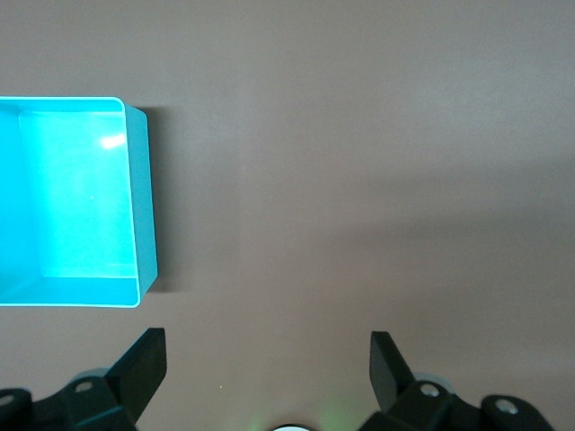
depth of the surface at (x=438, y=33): 559 mm
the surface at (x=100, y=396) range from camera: 103 mm
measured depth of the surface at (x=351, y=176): 606 mm
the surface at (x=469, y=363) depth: 675 mm
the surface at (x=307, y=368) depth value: 680 mm
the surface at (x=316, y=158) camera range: 601 mm
